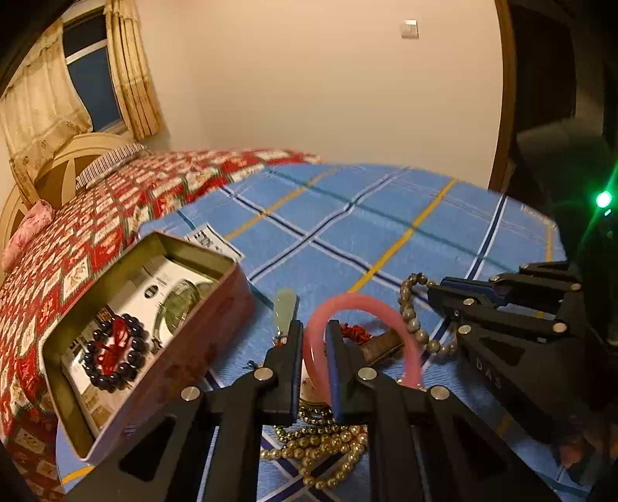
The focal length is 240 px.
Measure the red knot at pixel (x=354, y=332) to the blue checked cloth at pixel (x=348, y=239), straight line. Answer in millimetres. 110 millimetres
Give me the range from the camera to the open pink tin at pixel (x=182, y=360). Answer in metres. 0.125 metres
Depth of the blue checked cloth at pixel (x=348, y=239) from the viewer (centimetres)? 23.5 centimetres
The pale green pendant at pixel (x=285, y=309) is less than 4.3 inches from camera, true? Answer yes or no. no
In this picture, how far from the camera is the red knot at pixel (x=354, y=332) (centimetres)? 14.5 centimetres
